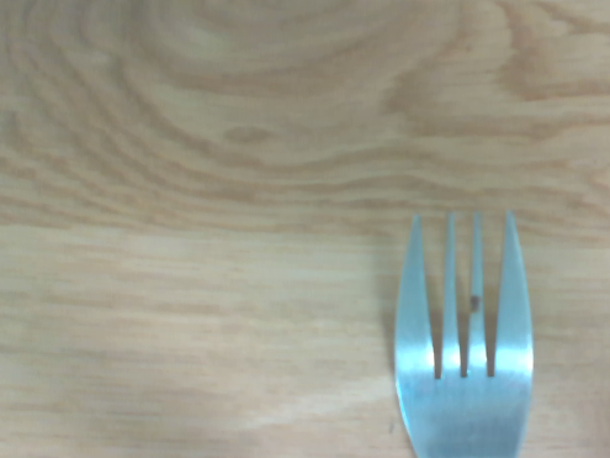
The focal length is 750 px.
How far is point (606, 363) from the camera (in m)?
0.167
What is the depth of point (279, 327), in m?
0.169
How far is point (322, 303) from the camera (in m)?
0.169
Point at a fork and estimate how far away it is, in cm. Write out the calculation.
Pixel: (466, 388)
Endpoints: (397, 392), (531, 392)
Apparent span = 531 - 397 = 134 px
Real span ≈ 3.0 cm
Distance = focal length * real span / apparent span = 750 * 3.0 / 134 = 16.8 cm
